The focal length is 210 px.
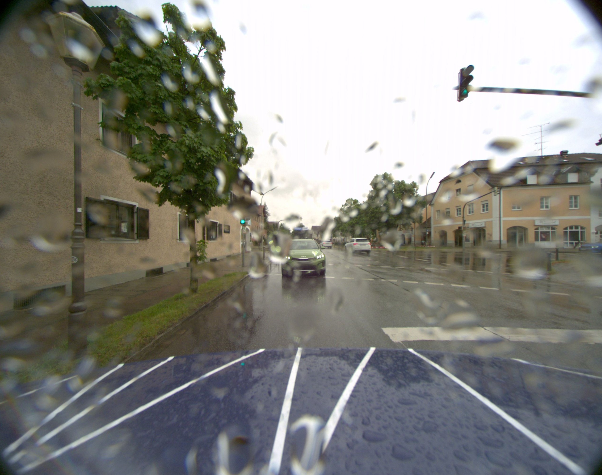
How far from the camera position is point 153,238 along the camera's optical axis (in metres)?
8.53

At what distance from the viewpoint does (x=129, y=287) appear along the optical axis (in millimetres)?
7017

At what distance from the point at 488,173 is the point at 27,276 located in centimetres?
4163

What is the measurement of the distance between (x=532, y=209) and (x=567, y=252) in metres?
6.29

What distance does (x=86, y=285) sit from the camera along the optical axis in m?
5.94

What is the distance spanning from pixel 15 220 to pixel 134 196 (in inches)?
131

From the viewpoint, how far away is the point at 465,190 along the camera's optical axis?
3274 cm

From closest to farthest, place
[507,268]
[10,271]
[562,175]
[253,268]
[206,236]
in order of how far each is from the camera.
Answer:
[10,271] → [253,268] → [206,236] → [562,175] → [507,268]

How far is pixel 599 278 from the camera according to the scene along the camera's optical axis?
8.40 meters

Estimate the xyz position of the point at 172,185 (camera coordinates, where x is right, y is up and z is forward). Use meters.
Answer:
(-2.53, 1.02, 4.21)

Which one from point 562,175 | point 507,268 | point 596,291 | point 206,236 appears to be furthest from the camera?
point 507,268

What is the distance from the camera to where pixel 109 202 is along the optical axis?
667cm

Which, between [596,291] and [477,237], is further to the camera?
[477,237]

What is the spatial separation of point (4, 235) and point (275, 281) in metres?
6.78

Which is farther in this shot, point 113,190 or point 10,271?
point 113,190

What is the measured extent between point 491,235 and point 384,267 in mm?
26636

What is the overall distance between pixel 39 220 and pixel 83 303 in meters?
2.18

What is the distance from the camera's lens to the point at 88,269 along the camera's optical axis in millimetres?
6024

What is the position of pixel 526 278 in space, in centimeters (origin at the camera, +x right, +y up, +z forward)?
(959, -174, 916)

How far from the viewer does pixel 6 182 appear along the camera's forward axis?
439 cm

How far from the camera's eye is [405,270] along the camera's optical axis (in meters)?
10.9

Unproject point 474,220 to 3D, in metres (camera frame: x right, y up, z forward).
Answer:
(25.04, 2.45, 31.06)

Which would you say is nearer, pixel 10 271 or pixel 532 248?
pixel 10 271
